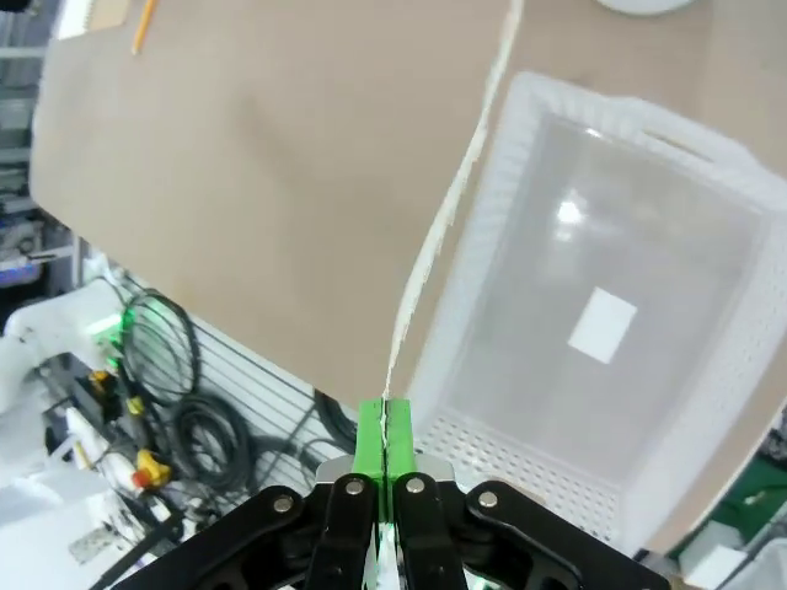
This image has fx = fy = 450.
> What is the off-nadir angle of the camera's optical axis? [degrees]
about 29°
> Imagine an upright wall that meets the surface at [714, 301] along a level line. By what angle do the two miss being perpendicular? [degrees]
about 1°
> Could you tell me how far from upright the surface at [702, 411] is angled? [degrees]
about 3°
